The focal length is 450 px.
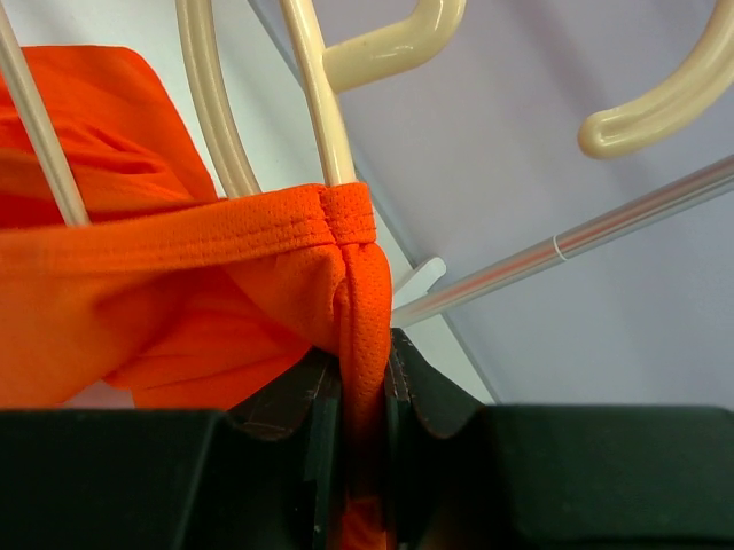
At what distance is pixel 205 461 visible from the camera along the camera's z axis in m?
0.034

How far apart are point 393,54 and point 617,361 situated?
24.68 inches

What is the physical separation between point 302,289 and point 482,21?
19.48 inches

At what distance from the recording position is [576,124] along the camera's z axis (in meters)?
0.491

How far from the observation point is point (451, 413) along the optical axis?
7.5cm

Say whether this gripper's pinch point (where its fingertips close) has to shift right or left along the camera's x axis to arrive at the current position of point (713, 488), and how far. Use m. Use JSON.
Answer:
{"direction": "right", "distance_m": 0.023}

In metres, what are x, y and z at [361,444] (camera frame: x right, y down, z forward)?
(0.000, 0.038, 0.100)

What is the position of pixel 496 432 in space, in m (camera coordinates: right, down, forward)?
(0.010, 0.011, 0.032)

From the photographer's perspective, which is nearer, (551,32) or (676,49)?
(676,49)

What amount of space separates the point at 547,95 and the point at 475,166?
4.55 inches

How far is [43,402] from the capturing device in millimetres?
182

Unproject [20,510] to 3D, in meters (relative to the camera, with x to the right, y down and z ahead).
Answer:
(-0.023, 0.016, 0.029)

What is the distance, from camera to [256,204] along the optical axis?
9.9 cm

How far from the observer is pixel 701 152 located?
449mm

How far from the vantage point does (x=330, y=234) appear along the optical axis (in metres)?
0.099

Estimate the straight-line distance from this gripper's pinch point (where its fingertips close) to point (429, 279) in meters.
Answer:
0.493

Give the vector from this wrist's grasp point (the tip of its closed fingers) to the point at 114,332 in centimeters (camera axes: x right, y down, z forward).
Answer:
(-9.1, 0.1, 1.4)

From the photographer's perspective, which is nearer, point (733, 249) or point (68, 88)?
point (68, 88)

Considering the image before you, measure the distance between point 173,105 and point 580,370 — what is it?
0.611m

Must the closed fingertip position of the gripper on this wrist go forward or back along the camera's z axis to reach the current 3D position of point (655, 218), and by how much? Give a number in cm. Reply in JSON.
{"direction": "forward", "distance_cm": 17.2}

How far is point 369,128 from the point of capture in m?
0.615

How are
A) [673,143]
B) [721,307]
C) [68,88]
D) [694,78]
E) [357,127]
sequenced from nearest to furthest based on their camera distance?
[694,78] → [68,88] → [673,143] → [721,307] → [357,127]

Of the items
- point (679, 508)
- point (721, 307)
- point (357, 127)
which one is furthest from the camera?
point (357, 127)

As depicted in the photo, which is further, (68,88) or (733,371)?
(733,371)

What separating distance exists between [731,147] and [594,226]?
0.219 m

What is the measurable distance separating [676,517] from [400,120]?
0.599 metres

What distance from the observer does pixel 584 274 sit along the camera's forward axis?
1.859ft
